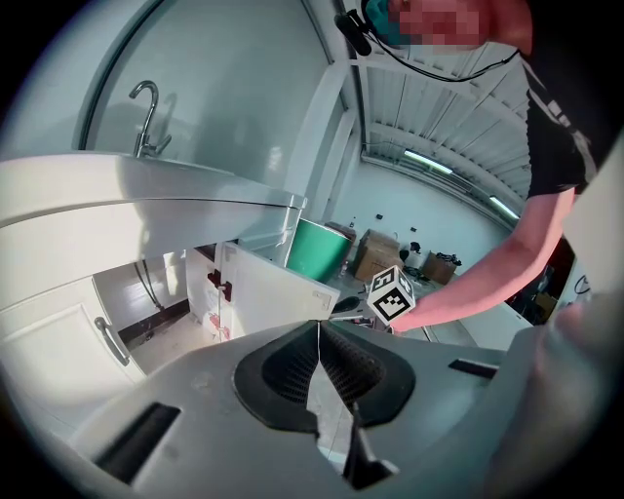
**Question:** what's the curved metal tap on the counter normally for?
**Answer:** it's for running water, usually for washing things or filling containers.

**Question:** Depth to the hinge at (222, 287), please. (in inches) A rough figure will do.
**Answer:** about 13 inches

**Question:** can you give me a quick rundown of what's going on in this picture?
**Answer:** it's a fisheye view from a gripper in a bright white room, with a counter and a tap on the left and open cupboard space below it. a person in a dark short-sleeved top is on the right, reaching out near a cube with black and white markers. a green container and some cardboard boxes are further back.

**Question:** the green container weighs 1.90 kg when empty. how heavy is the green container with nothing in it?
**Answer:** it weighs 1.90 kg when empty.

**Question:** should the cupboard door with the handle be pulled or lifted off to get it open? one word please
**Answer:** pulled

**Question:** Distance from the hinge at (222, 287) to pixel (333, 317) in inches? A rough figure will do.
**Answer:** about 11 inches

